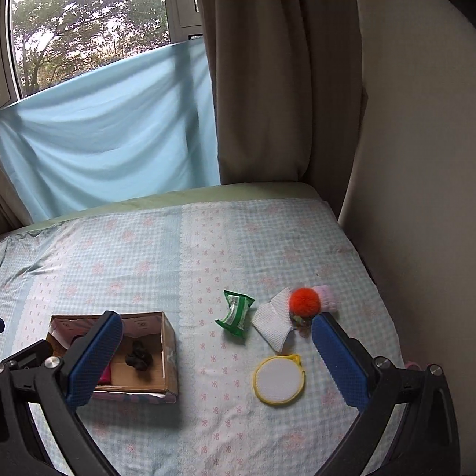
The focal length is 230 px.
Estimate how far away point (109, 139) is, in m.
0.82
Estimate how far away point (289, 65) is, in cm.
48.1
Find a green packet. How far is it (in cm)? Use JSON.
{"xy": [234, 311], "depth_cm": 44.3}
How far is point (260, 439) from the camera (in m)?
0.29
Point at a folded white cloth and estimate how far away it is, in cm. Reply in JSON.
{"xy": [271, 322], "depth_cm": 44.2}
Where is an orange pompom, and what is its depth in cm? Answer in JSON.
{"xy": [304, 300], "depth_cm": 43.0}
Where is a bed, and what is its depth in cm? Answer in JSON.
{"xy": [127, 256], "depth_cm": 63.6}
